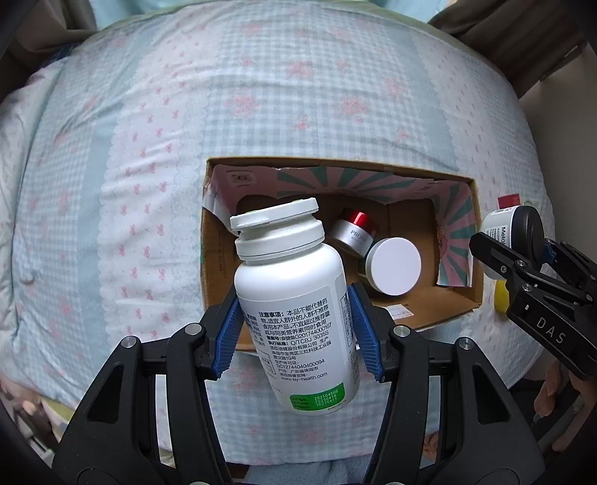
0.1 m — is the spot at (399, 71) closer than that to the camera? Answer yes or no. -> no
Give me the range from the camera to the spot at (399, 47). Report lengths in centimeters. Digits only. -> 35.1
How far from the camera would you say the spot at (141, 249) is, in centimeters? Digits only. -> 26.6
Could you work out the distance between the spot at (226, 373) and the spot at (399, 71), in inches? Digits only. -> 23.5
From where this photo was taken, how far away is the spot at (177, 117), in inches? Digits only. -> 11.4
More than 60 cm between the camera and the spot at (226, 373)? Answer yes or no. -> no
